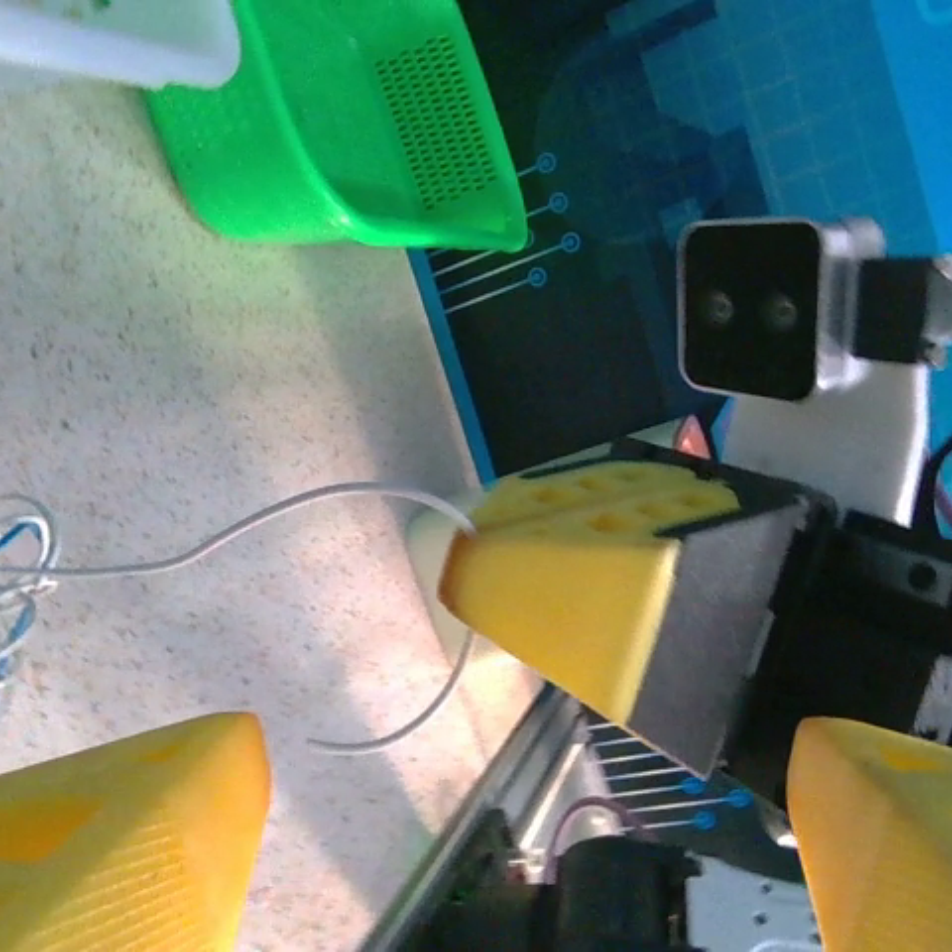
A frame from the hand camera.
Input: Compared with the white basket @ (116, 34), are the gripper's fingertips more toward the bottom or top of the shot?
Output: bottom
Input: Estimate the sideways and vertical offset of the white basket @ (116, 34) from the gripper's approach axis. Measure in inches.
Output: left 5.4 in, then up 3.5 in
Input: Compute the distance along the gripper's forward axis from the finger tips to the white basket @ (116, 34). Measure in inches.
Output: roughly 8.7 in
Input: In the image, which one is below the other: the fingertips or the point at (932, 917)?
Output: the point at (932, 917)
